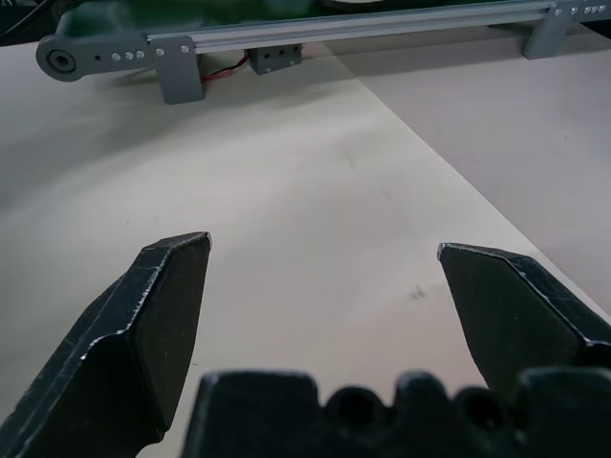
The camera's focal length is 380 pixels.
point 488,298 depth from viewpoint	3 inches.
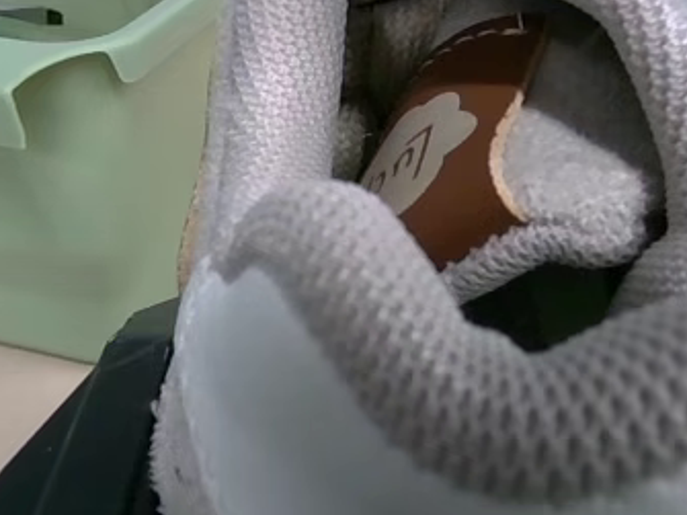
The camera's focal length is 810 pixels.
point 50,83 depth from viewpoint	10 inches.
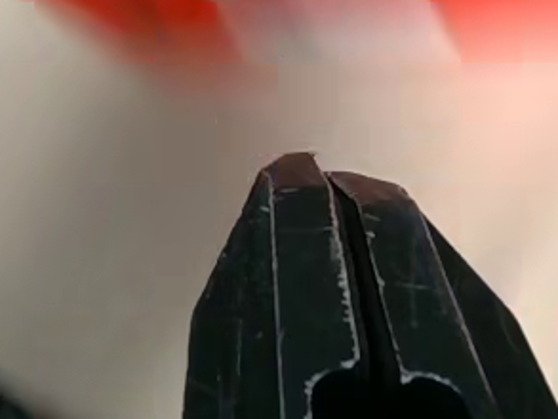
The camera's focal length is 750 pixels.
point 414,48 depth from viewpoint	8 inches.
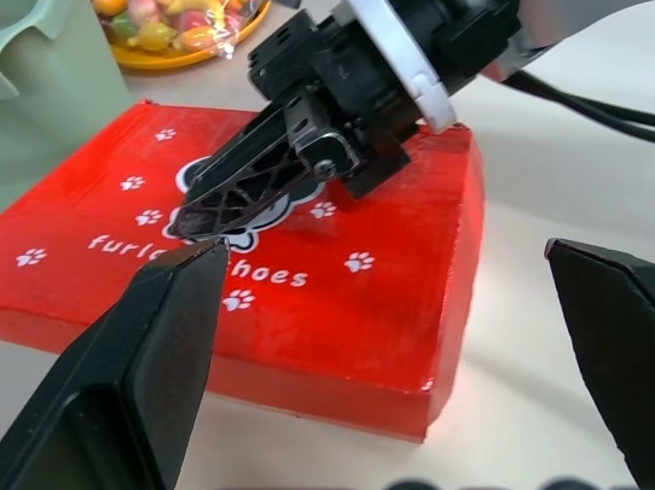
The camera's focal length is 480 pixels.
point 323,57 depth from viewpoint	6 inches.
